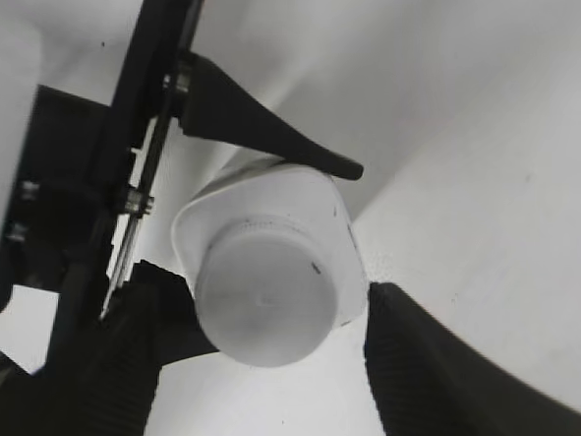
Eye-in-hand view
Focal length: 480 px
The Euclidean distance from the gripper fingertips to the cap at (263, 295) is 8 millimeters.
